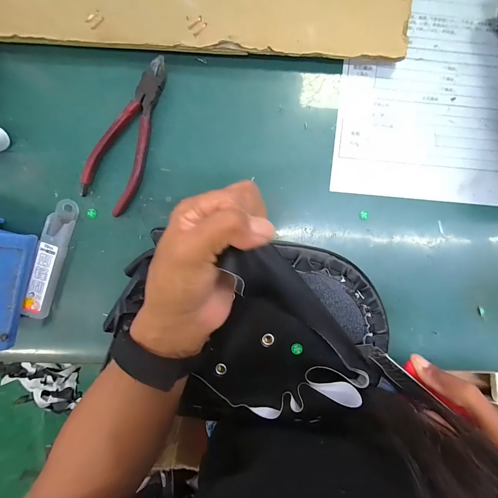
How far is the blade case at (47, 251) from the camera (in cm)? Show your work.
Edges: (67, 198), (32, 317)
Actual size parallel to the image plane: about 12.9 cm
Size in the image = sqrt((67 - 32)^2 + (317 - 198)^2) = 124 px
Focal length: about 260 px
Depth = focal length * actual size / size in the image = 260 * 12.9 / 124 = 27.0 cm
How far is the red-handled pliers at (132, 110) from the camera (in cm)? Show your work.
Edges: (163, 55), (82, 196)
Actual size parallel to the image plane: about 16.3 cm
Size in the image = sqrt((163 - 82)^2 + (196 - 55)^2) = 163 px
Depth = focal length * actual size / size in the image = 260 * 16.3 / 163 = 26.0 cm
